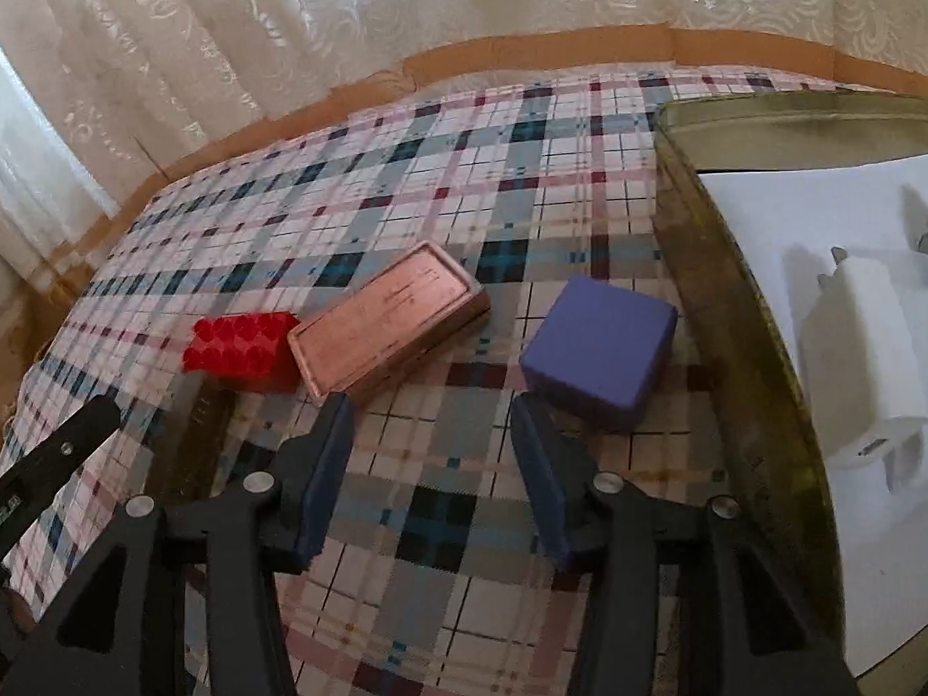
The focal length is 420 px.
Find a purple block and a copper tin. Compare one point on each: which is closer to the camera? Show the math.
Purple block: at (595, 355), depth ≈ 11.2 cm
Copper tin: at (366, 340), depth ≈ 15.1 cm
Compare the depths: 11.2 < 15.1
Answer: purple block
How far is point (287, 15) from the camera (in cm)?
26.8
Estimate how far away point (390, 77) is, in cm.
31.7
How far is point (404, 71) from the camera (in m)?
0.316
